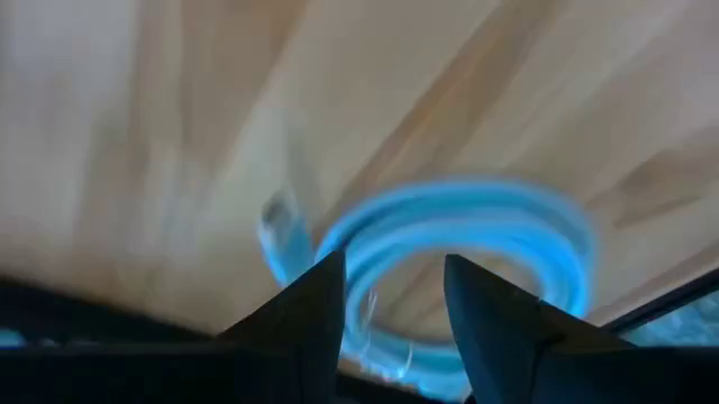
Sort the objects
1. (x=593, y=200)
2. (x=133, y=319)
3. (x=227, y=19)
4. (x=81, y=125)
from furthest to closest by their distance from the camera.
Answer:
(x=133, y=319) > (x=593, y=200) > (x=81, y=125) > (x=227, y=19)

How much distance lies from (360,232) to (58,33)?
11.7cm

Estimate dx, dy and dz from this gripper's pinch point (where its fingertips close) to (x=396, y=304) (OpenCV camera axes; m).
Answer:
(0.008, 0.034, 0.086)

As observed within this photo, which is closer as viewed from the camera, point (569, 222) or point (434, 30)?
point (434, 30)

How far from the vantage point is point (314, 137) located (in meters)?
0.128

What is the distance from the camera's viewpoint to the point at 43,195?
0.142m

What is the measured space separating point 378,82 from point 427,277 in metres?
0.103

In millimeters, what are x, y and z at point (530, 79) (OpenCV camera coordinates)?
(54, -41, 116)

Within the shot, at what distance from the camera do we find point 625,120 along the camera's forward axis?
4.98 inches

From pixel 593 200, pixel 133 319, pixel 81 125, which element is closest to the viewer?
pixel 81 125

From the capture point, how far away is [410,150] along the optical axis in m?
0.133

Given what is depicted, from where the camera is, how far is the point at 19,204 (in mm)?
145

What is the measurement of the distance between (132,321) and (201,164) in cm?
11.8

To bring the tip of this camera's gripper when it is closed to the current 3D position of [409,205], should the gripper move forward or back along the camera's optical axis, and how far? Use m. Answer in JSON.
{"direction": "forward", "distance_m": 0.037}

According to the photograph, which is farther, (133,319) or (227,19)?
(133,319)

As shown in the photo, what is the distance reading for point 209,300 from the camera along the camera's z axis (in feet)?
0.623

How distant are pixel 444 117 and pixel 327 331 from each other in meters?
0.081

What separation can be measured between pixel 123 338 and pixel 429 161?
0.598ft

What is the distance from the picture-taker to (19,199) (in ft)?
0.469

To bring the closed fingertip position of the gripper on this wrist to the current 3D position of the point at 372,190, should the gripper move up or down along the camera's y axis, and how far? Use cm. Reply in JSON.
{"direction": "up", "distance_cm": 2.5}

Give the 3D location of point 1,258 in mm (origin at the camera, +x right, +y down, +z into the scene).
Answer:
(-165, 24, 165)

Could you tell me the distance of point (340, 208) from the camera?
150 millimetres

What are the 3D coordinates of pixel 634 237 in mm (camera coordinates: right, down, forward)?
(125, 15, 166)

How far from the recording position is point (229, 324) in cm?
20.6

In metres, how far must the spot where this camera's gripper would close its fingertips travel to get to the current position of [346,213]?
0.048

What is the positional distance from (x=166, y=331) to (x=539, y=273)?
19.8 centimetres

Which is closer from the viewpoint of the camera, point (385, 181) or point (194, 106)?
point (194, 106)
